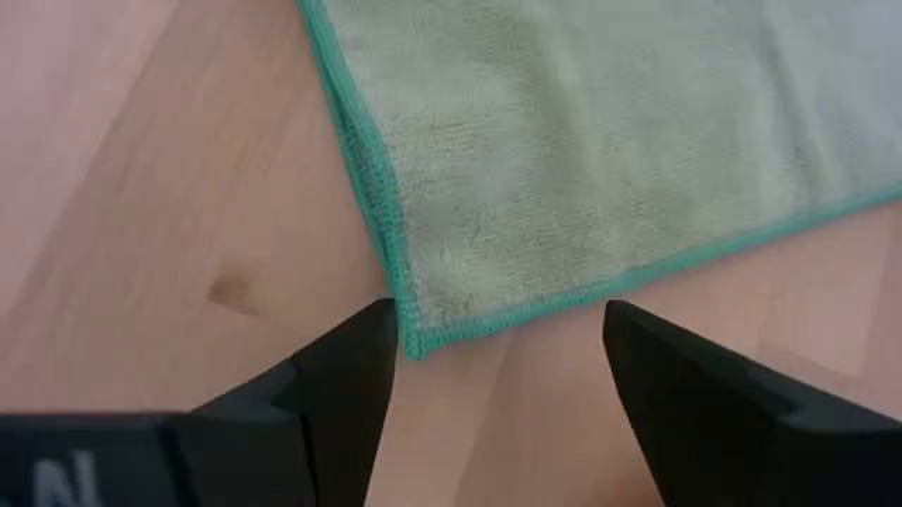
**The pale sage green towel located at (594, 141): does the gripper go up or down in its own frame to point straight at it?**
up

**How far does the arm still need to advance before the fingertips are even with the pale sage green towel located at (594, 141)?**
7.6 cm

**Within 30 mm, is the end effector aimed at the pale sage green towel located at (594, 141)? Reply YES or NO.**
NO

